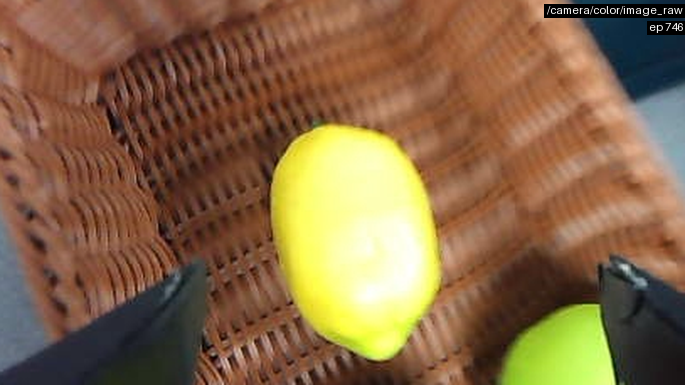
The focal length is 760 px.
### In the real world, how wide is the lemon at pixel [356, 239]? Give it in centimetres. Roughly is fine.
5 centimetres

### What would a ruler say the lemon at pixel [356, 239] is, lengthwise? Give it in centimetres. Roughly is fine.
8 centimetres

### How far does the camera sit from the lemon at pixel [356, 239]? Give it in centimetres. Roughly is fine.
24 centimetres

